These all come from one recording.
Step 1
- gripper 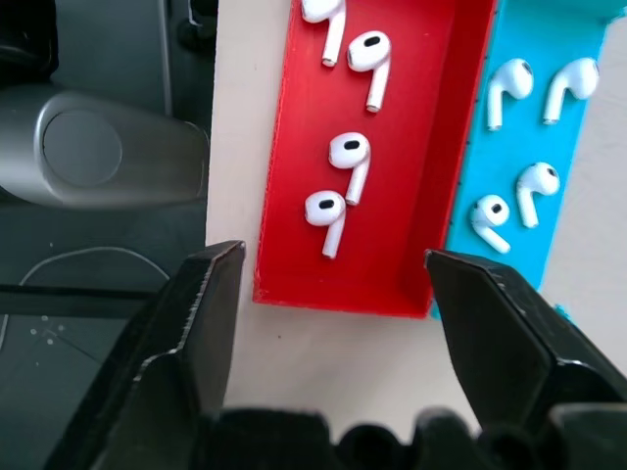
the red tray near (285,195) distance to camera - 17.0 cm
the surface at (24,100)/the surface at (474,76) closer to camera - The surface at (474,76)
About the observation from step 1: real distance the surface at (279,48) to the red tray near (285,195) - 6.2 cm
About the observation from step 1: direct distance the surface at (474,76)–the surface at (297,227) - 9.4 cm
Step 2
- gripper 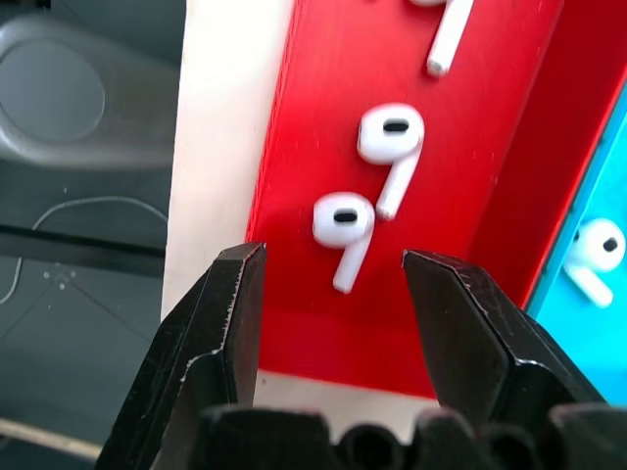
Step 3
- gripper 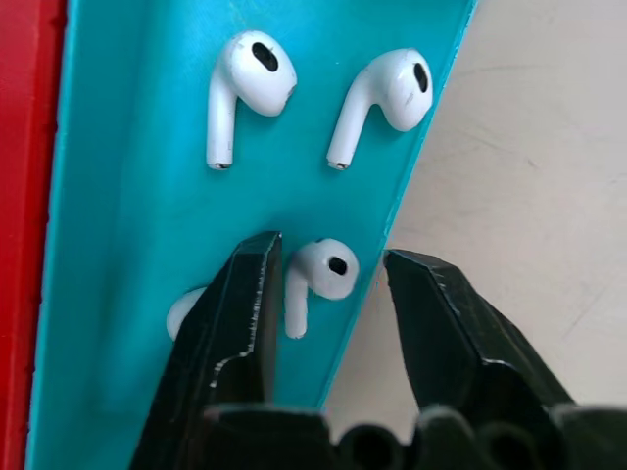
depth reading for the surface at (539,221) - 11.4 cm
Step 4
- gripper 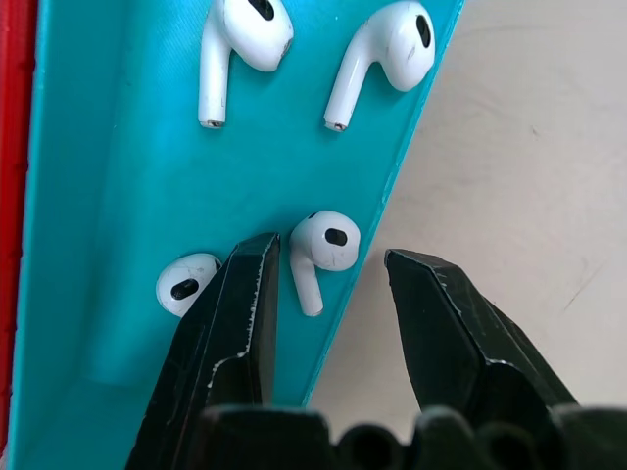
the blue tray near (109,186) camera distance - 9.4 cm
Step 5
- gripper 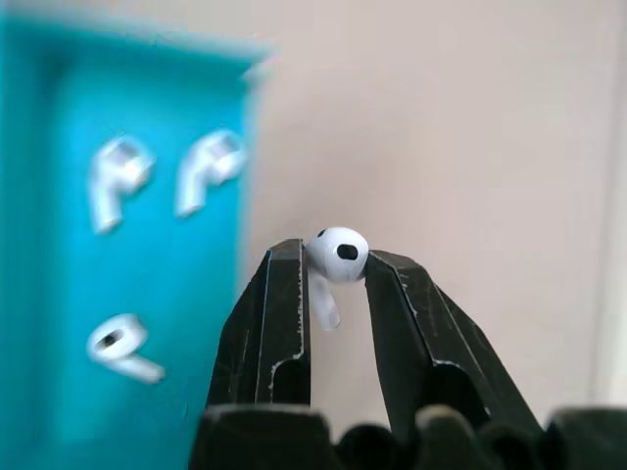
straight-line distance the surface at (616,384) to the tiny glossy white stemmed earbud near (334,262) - 25.6 cm
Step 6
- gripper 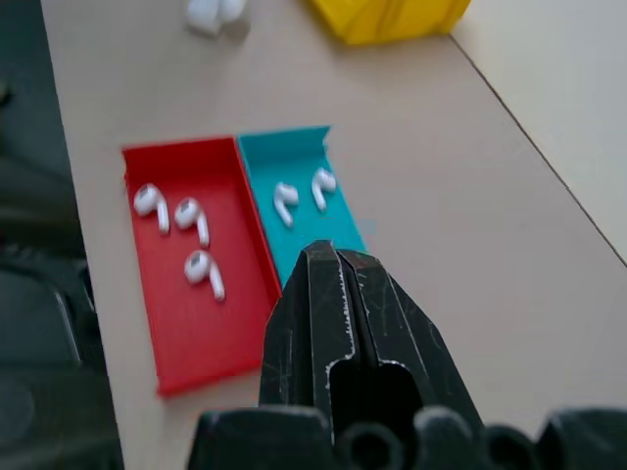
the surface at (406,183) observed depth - 30.3 cm
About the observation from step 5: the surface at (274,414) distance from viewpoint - 4.8 cm
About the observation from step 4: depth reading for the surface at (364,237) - 10.7 cm
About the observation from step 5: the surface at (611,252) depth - 22.9 cm
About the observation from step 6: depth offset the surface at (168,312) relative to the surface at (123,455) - 3.3 cm
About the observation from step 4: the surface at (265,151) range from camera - 9.6 cm
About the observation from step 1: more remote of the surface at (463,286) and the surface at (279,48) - The surface at (279,48)
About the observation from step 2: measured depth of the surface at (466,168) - 11.4 cm
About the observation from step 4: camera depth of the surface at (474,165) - 10.6 cm
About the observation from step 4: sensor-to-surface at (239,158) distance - 9.7 cm
